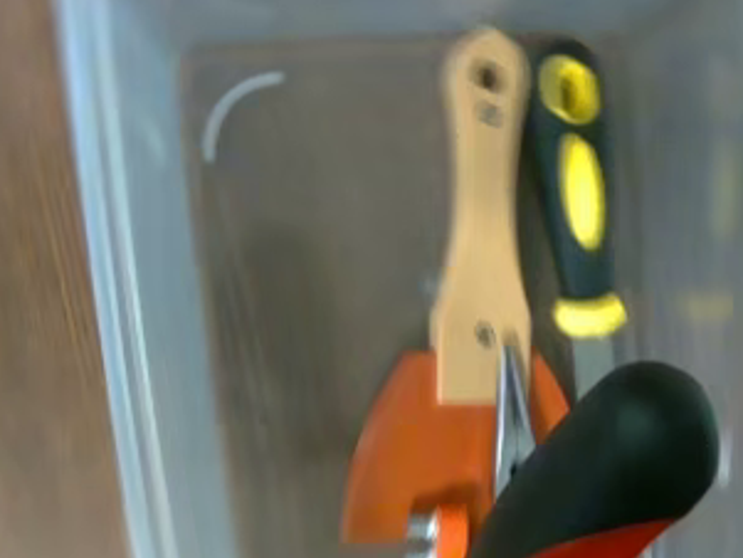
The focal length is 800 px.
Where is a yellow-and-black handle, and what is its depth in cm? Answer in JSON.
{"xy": [571, 146], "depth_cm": 27.9}
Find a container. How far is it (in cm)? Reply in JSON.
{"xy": [253, 60], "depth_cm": 27.5}
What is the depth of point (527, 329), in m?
0.290
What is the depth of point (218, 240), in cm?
27.8
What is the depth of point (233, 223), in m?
0.279
